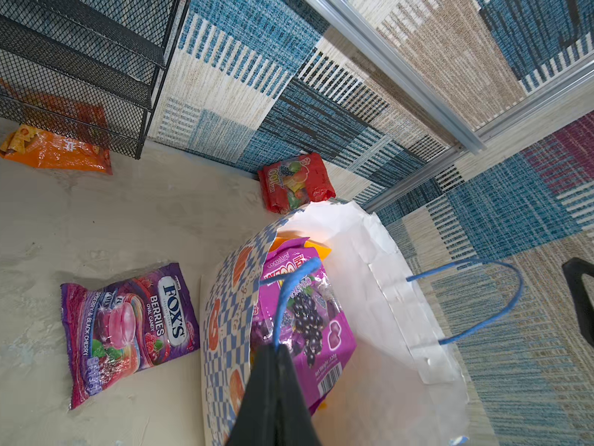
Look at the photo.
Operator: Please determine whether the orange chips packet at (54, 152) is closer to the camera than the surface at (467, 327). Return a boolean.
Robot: true
